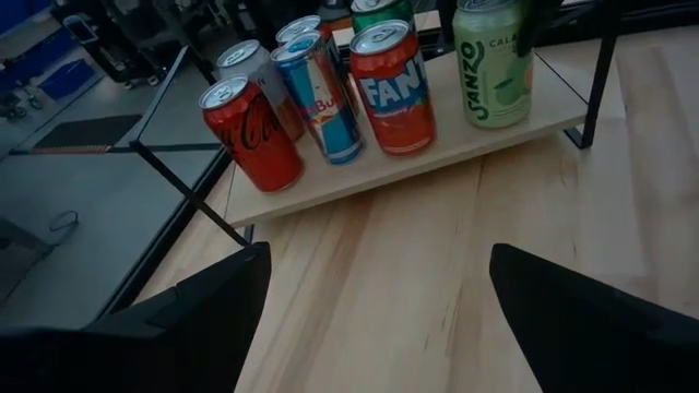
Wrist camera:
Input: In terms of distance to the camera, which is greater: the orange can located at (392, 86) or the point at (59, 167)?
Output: The point at (59, 167).
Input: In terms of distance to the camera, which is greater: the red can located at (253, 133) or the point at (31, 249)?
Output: The point at (31, 249).
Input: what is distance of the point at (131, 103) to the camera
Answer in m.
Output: Around 3.609 m.
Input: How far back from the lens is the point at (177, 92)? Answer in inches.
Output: Around 133.8 in.
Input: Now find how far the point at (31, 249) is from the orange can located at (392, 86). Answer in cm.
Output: Around 294.0 cm.
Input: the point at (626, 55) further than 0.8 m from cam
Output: No.
